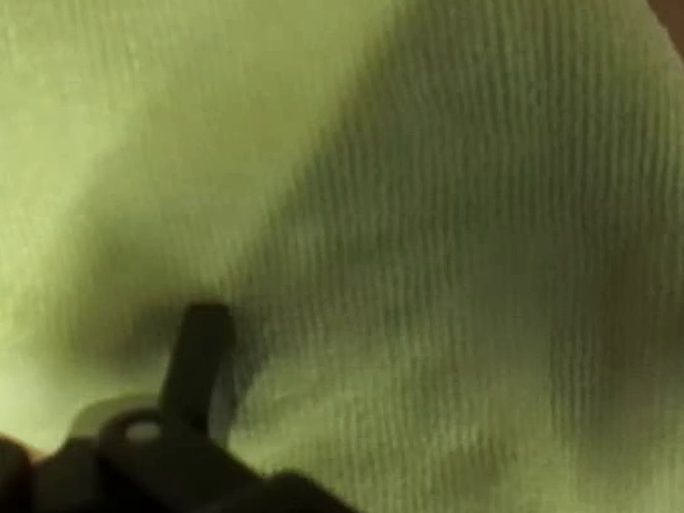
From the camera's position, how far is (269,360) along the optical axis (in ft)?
0.52

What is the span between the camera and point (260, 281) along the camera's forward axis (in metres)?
0.15

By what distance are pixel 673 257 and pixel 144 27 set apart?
0.299ft

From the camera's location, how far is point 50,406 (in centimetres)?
16.7

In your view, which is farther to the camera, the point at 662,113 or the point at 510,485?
the point at 510,485

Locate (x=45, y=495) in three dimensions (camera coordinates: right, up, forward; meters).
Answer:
(-0.035, -0.028, 0.110)

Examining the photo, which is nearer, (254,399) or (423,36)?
(423,36)

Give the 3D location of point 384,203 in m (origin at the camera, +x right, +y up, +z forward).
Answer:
(0.007, 0.009, 0.151)

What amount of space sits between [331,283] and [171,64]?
44 mm

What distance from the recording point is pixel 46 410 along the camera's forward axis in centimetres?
16.7

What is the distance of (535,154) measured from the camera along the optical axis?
148 millimetres

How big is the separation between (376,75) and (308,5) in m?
0.01

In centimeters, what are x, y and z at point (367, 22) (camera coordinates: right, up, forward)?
(0.4, 3.6, 14.1)

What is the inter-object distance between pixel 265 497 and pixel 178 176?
68 millimetres

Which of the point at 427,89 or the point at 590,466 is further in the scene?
the point at 590,466

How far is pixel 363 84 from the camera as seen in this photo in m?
0.14

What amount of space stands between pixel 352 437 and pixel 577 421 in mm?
39

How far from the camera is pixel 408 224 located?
15.2 centimetres

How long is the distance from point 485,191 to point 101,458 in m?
0.07

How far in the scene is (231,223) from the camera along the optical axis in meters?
0.15

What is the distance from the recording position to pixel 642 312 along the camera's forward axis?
156 mm
